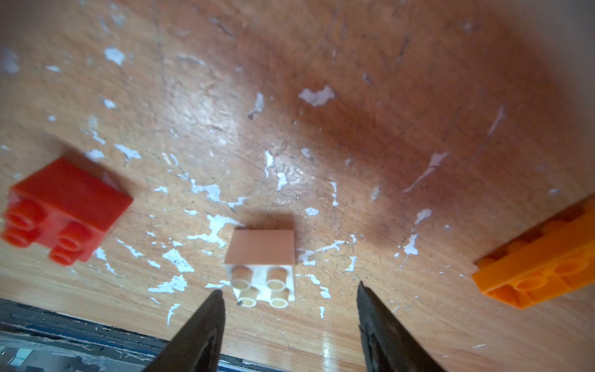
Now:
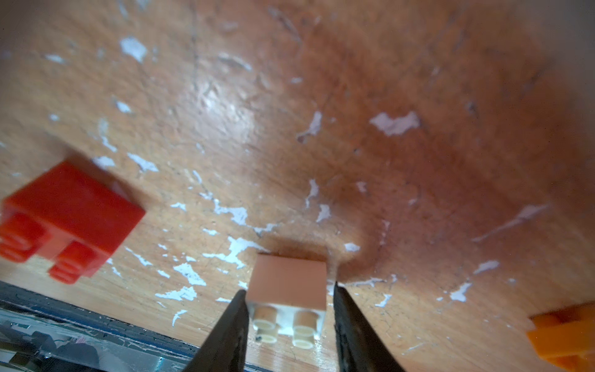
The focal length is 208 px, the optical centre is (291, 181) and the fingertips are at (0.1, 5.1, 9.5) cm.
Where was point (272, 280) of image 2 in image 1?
[246, 247]
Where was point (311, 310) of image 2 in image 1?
[280, 266]
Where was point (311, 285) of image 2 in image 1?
[279, 246]
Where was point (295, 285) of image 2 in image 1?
[265, 247]
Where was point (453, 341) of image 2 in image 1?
[421, 300]
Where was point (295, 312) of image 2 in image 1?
[267, 270]
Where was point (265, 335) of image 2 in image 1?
[245, 298]
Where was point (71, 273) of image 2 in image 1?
[70, 251]
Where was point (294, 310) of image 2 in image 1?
[266, 268]
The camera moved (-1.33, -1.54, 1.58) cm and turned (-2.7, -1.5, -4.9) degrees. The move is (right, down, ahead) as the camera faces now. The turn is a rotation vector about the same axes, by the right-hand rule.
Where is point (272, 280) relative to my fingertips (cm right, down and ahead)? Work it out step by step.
In image 1: (246, 247)
Lens distortion: small
Corrected for the turn = (246, 247) rotated by (2.7, 1.5, 4.9) degrees = (247, 232)
Parallax in y = 232 - 280 = -48 px
Pixels from centre = 232 - 181 = 51 px
Depth = (focal length * move down - pixels from centre * move ahead) / parallax = (208 * (-1.54) - 51 * 1.58) / (-48) = (-320.32 - 80.58) / (-48) = -400.9 / (-48) = 8.4 cm
Right of the camera ≈ -0.8 cm
Down from the camera ≈ 3.7 cm
From the fingertips = (right, down, depth) - fingertips = (-0.8, 3.7, 8.4) - (0.1, 5.1, 9.5) = (-0.9, -1.4, -1.1) cm
Would the fingertips close on that exact spot? maybe
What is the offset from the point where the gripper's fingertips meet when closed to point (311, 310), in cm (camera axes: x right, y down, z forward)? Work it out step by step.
In image 1: (280, 266)
Lens distortion: small
Corrected for the turn = (280, 266) rotated by (2.7, 1.5, 4.9) degrees = (279, 254)
Parallax in y = 254 - 310 = -56 px
Pixels from centre = 254 - 181 = 73 px
Depth = (focal length * move down - pixels from centre * move ahead) / parallax = (208 * (-1.54) - 73 * 1.58) / (-56) = (-320.32 - 115.34) / (-56) = -435.66 / (-56) = 7.8 cm
Right of the camera ≈ 0.8 cm
Down from the camera ≈ 4.5 cm
From the fingertips = (right, down, depth) - fingertips = (0.8, 4.5, 7.8) - (0.1, 5.1, 9.5) = (0.7, -0.6, -1.7) cm
Would the fingertips close on that exact spot? maybe
